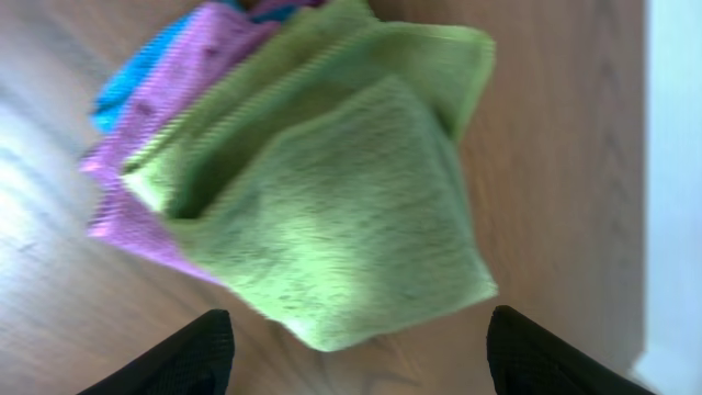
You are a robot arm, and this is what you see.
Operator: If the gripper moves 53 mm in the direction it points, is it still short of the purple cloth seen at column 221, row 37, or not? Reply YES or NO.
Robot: YES
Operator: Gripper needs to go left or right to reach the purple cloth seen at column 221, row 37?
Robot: left
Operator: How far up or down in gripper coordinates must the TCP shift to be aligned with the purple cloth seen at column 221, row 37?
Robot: 67 mm up
